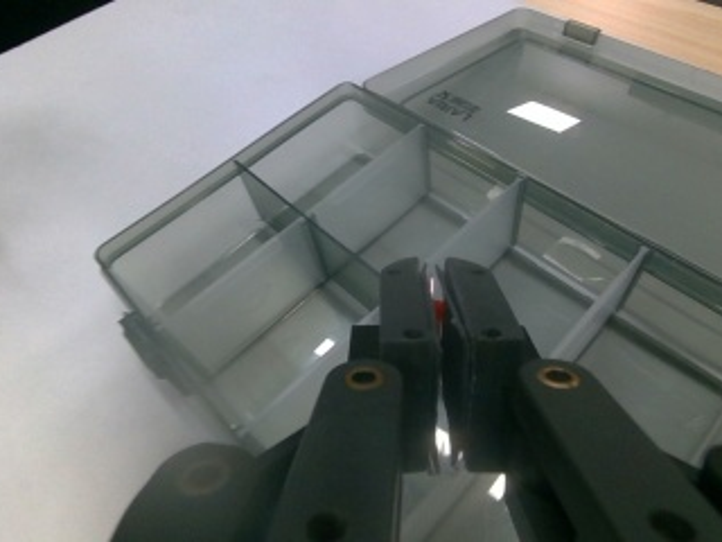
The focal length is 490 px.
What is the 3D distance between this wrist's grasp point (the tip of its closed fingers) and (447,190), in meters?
0.127

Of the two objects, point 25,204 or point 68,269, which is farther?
point 25,204

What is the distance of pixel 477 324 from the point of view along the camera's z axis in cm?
7.8

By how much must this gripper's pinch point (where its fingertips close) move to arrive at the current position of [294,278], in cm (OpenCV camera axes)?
(-4.1, -0.3, 8.4)

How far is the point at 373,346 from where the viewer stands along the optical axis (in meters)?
0.085

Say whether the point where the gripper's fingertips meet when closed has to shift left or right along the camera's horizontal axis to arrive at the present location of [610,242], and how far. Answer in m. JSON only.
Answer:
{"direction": "right", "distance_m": 0.069}

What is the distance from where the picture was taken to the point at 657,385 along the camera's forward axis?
0.538 feet

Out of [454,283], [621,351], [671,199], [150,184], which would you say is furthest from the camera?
[150,184]

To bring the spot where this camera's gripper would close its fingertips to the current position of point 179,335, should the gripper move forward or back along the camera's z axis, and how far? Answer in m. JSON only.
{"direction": "forward", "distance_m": 0.057}

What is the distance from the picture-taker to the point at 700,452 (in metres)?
0.150

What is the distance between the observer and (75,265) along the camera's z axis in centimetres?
24.2

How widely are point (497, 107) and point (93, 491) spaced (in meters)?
0.244

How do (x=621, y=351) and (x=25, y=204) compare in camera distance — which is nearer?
(x=621, y=351)

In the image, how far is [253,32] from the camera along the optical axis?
33.8 centimetres

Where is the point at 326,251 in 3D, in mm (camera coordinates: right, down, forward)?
(-13, -7, 188)

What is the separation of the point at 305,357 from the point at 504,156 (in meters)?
0.133

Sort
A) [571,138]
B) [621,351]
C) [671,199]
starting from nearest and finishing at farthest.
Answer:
[621,351] < [671,199] < [571,138]

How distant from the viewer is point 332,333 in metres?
0.197

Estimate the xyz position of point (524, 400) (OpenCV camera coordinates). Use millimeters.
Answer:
(23, 18, 66)

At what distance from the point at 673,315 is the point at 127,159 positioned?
0.280 metres

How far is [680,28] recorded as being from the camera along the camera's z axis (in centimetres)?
30.6

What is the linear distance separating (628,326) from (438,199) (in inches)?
3.81

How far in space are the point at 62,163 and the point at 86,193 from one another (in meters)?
0.036

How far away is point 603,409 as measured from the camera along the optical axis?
6.0cm

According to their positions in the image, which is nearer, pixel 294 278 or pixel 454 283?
pixel 454 283

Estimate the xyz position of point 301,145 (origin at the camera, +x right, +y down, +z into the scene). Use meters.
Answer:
(-0.026, -0.056, 0.222)
